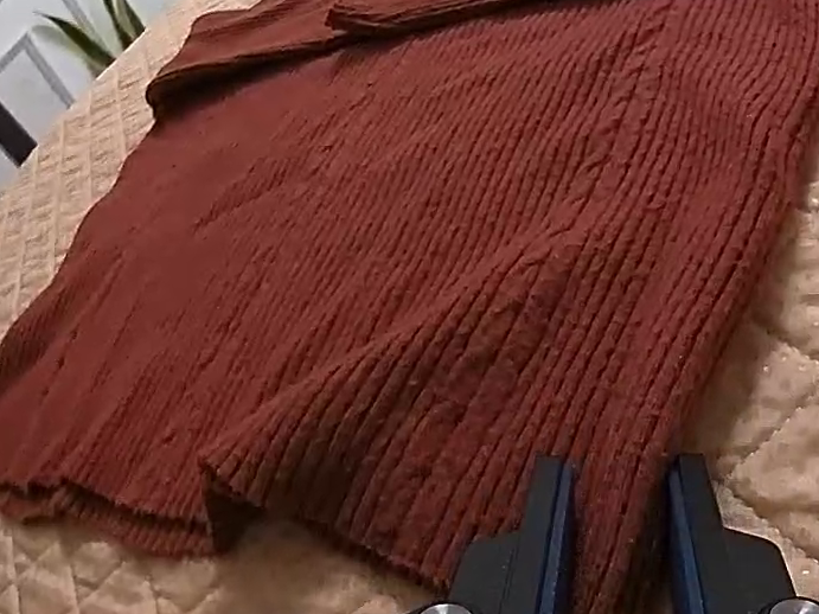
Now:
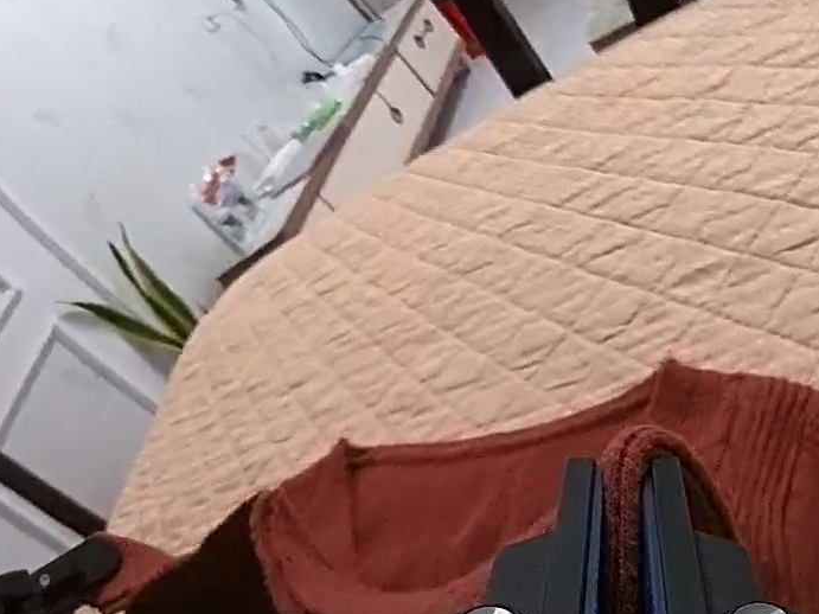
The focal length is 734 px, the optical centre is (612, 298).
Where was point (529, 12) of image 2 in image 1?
out of view
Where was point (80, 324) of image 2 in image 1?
[49, 38]
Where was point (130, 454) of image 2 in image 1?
hidden
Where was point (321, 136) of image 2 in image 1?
out of view
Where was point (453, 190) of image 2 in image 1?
out of view
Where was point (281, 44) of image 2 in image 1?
out of view
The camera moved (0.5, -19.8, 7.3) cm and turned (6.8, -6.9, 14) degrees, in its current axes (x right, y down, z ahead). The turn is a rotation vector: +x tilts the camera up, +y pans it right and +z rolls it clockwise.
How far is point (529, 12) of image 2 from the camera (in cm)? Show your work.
Match in image 1: out of view, so can't triangulate
Estimated depth ≈ 322.2 cm
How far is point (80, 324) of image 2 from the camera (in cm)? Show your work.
Match in image 1: (49, 38)
Lens distortion: too large to triangulate
Estimated depth ≈ 143.1 cm
